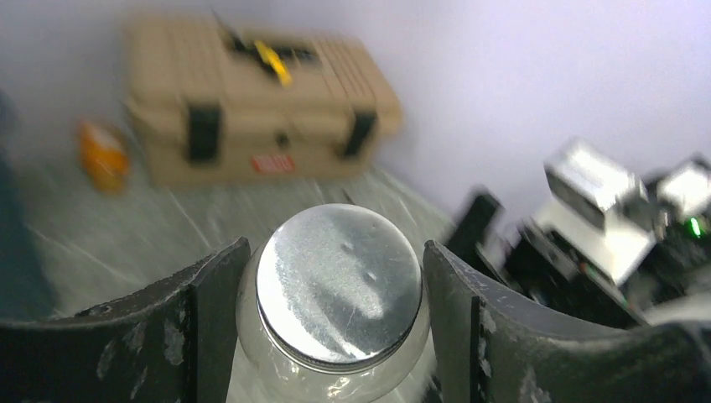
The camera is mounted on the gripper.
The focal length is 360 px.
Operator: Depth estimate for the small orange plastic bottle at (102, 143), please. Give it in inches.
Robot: It's 22.6 in away.
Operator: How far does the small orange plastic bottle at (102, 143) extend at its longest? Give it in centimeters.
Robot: About 11.3 cm.
